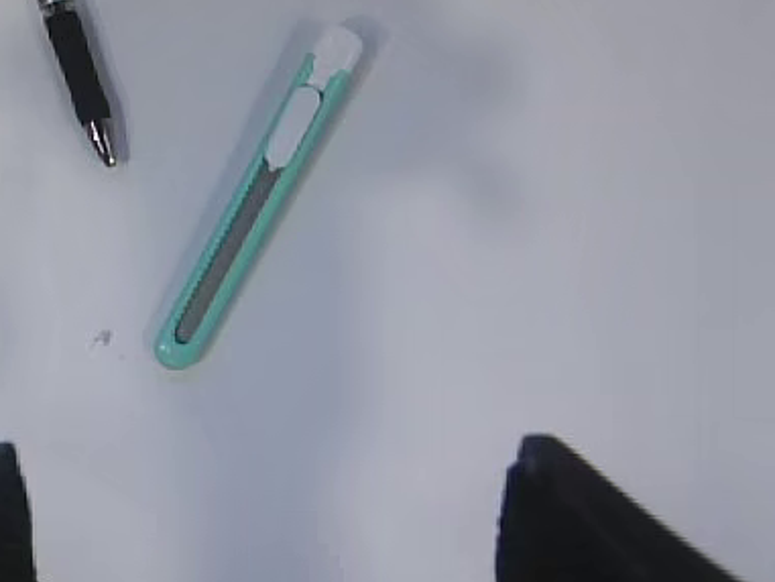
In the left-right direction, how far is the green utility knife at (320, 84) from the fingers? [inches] right 1.0 inches
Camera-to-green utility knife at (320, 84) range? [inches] around 12.9 inches
